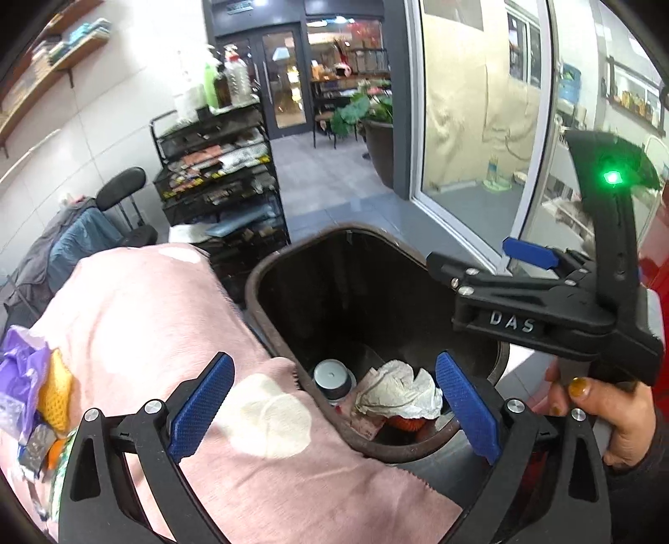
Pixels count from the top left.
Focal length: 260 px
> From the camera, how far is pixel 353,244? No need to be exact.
Pixel 353,244 sits about 38 cm away.
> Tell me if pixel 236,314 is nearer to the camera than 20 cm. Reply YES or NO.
NO
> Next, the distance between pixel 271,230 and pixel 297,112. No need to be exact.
They're about 382 cm apart.
